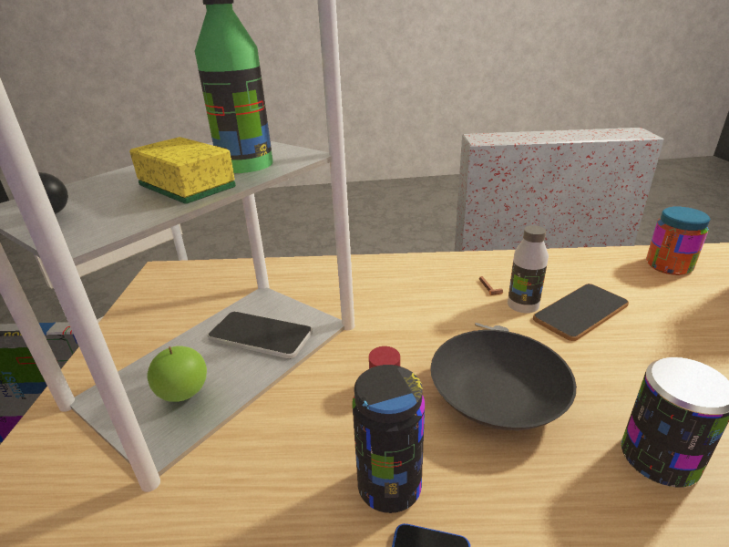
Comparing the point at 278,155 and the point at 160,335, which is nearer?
the point at 278,155

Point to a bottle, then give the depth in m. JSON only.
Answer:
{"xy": [528, 271], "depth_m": 0.694}

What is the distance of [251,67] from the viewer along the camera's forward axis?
1.616 feet

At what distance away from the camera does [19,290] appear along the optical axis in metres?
0.51

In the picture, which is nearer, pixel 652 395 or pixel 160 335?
pixel 652 395

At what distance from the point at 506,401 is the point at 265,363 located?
12.36 inches

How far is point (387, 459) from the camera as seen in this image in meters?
0.41

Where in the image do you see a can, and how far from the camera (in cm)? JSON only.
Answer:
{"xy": [676, 421], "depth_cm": 43.1}

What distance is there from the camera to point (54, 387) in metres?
0.57

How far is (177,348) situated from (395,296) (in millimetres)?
350

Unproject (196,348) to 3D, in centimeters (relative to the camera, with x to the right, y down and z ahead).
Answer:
(-23.9, 10.7, 67.5)

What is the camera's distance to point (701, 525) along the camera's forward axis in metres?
0.44

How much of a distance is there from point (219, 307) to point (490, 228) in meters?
1.28

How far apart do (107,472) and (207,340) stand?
0.22 metres

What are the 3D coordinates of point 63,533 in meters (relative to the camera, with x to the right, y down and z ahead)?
(-0.287, 0.248, 0.453)

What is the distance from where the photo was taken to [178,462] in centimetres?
51.8

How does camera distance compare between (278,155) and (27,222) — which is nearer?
(27,222)

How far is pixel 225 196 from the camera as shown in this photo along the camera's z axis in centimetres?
47.3

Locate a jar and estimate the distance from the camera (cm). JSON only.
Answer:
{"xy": [388, 437], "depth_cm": 39.9}

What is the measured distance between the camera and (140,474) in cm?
47.4
